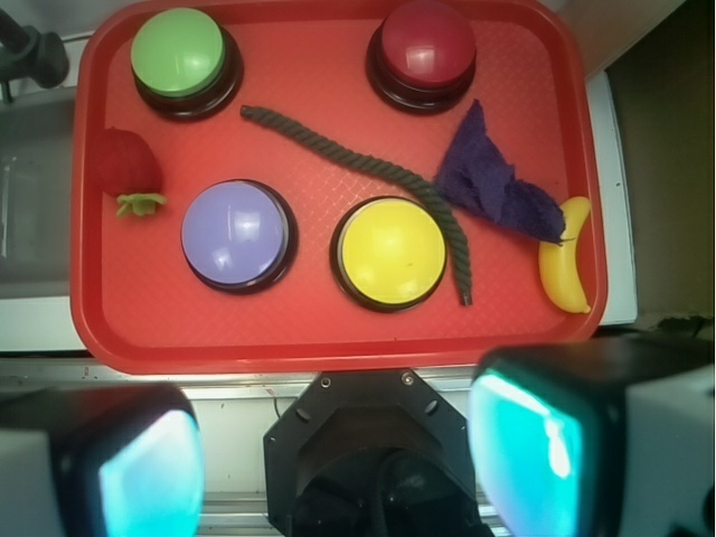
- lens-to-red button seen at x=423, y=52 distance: 26.0 cm
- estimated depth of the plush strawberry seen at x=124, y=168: 25.3 cm
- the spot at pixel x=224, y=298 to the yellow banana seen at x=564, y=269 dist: 26.1 cm
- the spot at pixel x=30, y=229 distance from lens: 29.3 cm
